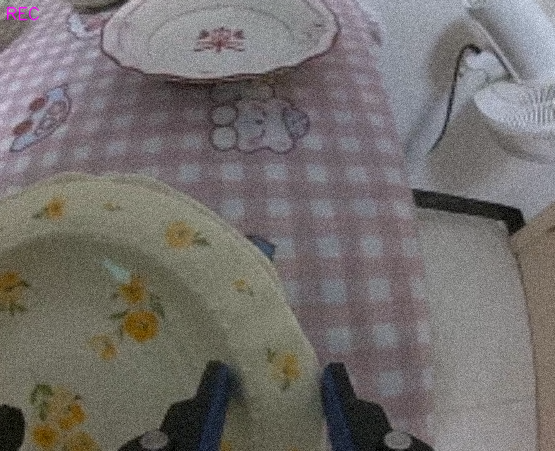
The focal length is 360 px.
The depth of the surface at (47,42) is 267mm.
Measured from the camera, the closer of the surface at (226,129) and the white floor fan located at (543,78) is the surface at (226,129).
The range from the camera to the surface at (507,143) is 423mm.
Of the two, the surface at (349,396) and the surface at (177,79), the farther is the surface at (177,79).
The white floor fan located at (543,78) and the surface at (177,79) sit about 464mm from each other.
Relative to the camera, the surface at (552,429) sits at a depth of 722mm.
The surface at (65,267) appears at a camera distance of 133mm.
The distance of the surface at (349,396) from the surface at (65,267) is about 123mm.
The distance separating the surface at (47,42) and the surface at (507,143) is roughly 572mm.
